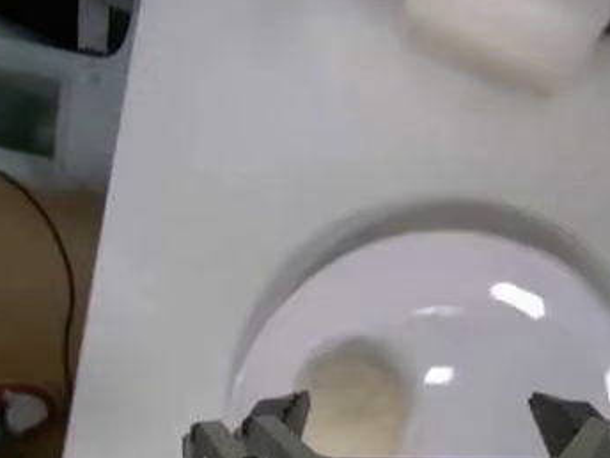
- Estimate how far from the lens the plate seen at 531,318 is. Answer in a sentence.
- The distance from the camera to the plate seen at 531,318 is 41 cm.
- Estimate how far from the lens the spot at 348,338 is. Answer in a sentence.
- The distance from the camera to the spot at 348,338 is 42 cm.
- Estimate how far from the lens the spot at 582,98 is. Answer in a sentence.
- The distance from the camera to the spot at 582,98 is 42 cm.
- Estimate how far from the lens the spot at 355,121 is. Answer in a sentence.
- The distance from the camera to the spot at 355,121 is 43 cm.
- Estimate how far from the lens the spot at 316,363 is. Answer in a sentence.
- The distance from the camera to the spot at 316,363 is 42 cm.
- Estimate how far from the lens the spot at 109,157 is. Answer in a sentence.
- The distance from the camera to the spot at 109,157 is 98 cm.
